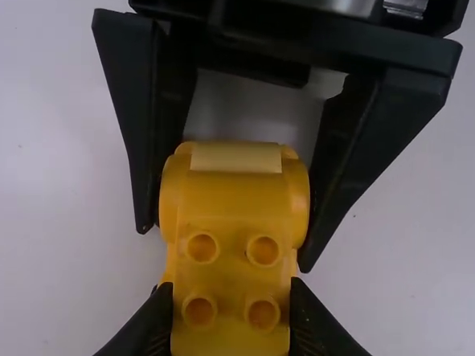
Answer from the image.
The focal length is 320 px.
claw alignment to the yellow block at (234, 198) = right by 1mm; up by 30mm
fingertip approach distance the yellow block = 8mm
